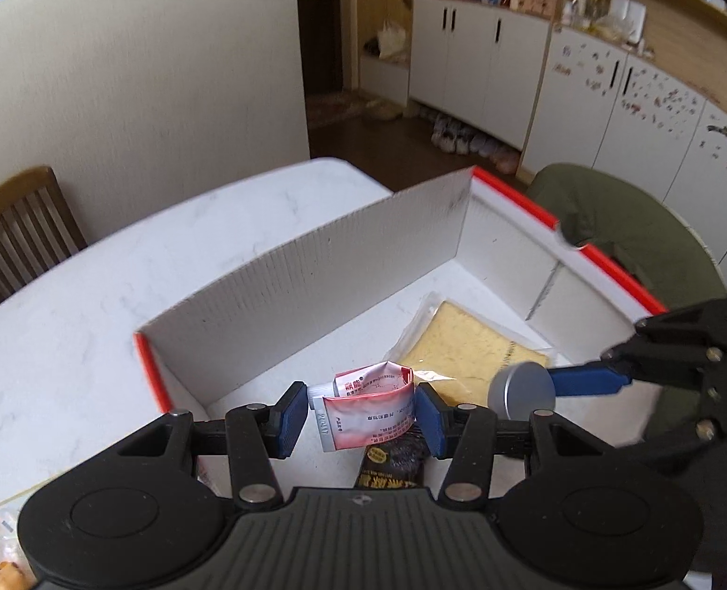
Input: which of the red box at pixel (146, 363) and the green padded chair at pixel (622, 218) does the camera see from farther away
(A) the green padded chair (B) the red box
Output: A
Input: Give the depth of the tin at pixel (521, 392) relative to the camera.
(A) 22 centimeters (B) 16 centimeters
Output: B
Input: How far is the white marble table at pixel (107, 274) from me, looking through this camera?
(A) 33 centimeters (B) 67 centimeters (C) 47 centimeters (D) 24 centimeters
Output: A
